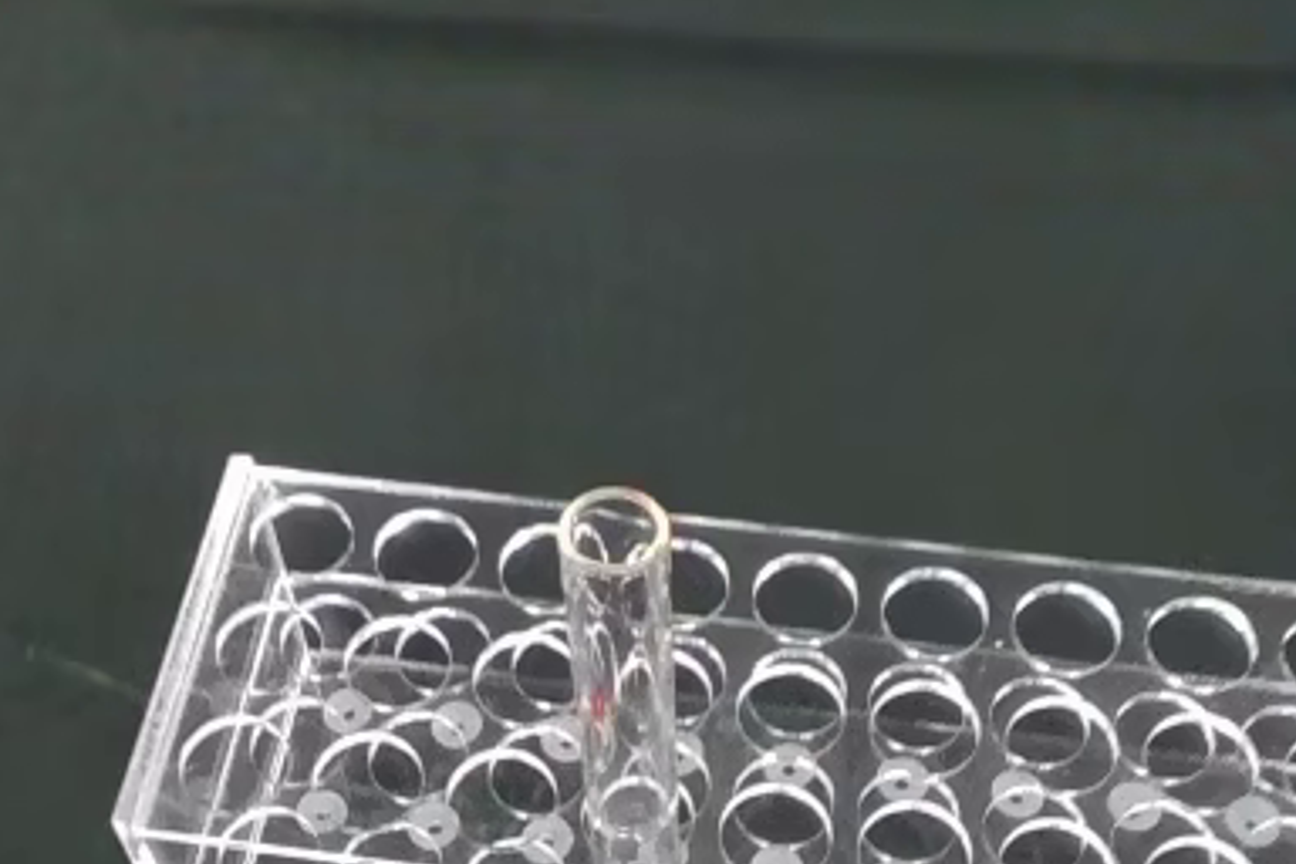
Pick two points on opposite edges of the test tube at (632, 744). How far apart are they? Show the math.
Real size ≈ 1.5 cm
Edges: (582, 747), (673, 743)
Size in pixels = √((673 − 582)² + (747 − 743)²) = 91 px
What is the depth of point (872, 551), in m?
0.381
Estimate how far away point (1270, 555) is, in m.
0.467
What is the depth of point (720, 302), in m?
0.512
